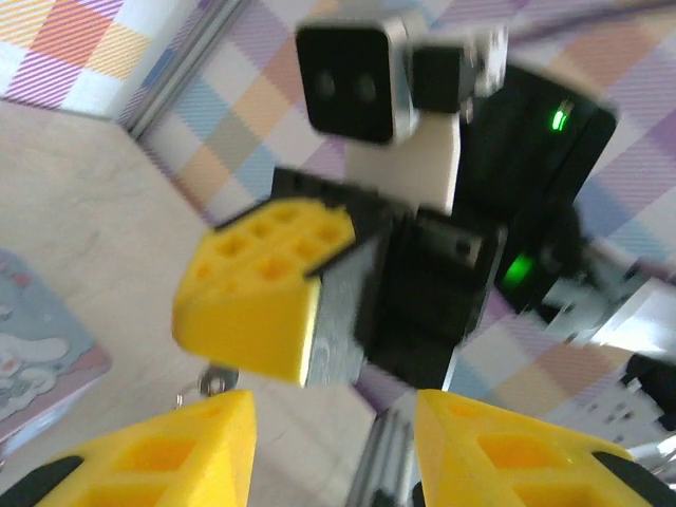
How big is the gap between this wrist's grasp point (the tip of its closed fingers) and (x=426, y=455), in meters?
0.021

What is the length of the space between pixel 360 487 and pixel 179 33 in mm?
793

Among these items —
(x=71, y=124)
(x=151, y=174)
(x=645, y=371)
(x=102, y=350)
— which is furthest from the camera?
(x=151, y=174)

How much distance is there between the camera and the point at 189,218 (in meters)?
0.720

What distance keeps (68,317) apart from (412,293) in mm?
287

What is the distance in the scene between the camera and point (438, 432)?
0.245 feet

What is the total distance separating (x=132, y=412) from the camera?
38.5cm

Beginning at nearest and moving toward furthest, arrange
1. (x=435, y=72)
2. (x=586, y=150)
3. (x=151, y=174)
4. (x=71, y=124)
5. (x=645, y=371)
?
1. (x=435, y=72)
2. (x=586, y=150)
3. (x=645, y=371)
4. (x=71, y=124)
5. (x=151, y=174)

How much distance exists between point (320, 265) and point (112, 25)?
698 millimetres

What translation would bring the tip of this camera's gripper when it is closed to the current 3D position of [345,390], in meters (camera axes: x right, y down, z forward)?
(0.023, 0.192, 0.604)

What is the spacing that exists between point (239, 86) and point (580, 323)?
2.352 feet

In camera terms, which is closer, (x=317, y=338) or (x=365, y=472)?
(x=317, y=338)

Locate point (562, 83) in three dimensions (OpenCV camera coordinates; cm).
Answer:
(10.2, -7.5, 18.1)

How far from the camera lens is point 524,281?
231 mm

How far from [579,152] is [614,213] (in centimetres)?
55.1

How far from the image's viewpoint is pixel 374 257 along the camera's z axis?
0.135 meters

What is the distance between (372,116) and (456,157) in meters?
0.037

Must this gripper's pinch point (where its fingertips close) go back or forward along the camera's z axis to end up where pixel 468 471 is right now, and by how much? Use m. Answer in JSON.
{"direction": "back", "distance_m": 0.032}

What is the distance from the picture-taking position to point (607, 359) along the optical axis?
0.676 metres

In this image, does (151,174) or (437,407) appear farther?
(151,174)

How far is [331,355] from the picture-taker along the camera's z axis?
131 mm

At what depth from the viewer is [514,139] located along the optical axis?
195 millimetres

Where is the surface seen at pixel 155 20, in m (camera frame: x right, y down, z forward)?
(-0.290, -0.386, 0.675)

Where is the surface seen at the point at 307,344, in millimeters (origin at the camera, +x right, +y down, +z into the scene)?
(-7, 25, 117)

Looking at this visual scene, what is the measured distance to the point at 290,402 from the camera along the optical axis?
56.7cm

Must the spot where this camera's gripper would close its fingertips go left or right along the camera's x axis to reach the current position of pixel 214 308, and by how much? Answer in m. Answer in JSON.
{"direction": "left", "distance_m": 0.032}

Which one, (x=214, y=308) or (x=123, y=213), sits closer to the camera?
(x=214, y=308)
